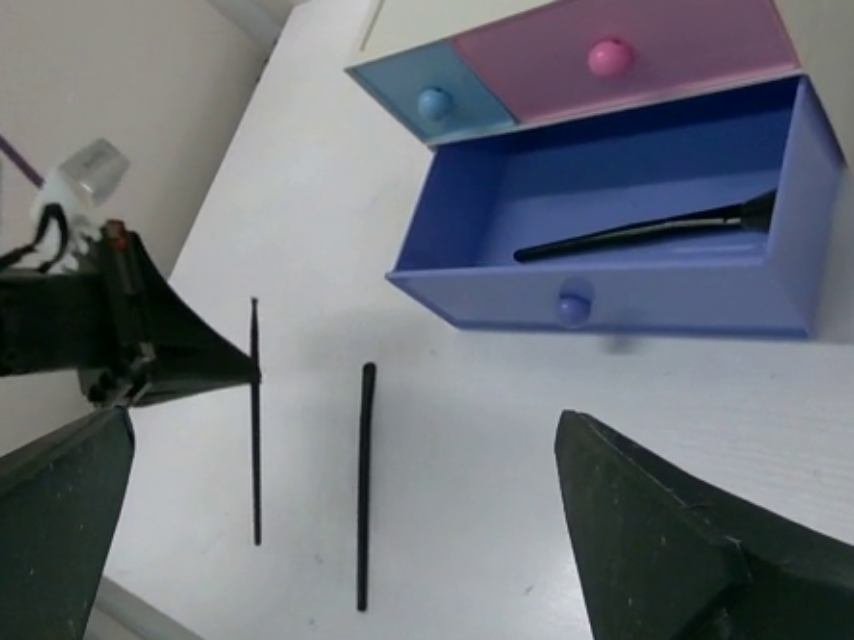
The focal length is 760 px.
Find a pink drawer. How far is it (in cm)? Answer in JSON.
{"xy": [691, 25], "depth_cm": 32.4}
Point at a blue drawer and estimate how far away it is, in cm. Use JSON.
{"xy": [499, 195], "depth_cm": 52.9}
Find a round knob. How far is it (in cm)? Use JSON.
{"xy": [610, 58], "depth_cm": 35.0}
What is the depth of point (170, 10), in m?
0.907
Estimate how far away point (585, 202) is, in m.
0.481
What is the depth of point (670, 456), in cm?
37.6
